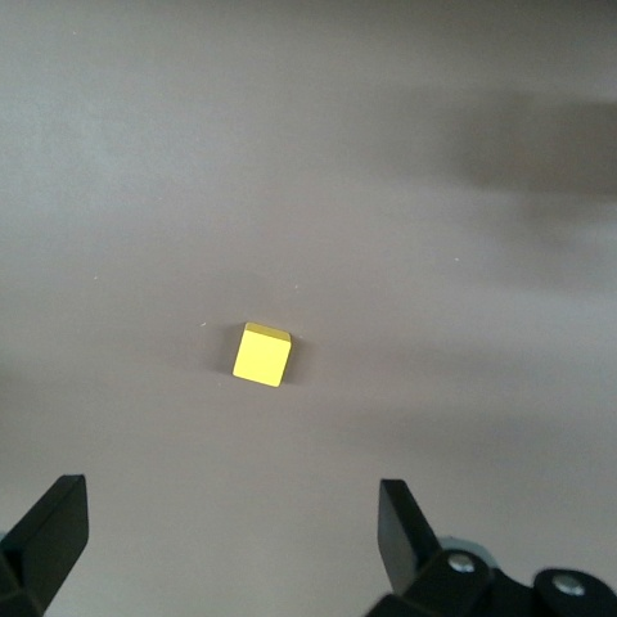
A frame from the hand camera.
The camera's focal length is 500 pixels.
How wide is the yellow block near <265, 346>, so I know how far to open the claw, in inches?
It's about 2.0 inches across.
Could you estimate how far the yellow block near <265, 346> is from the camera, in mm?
510 millimetres or so.
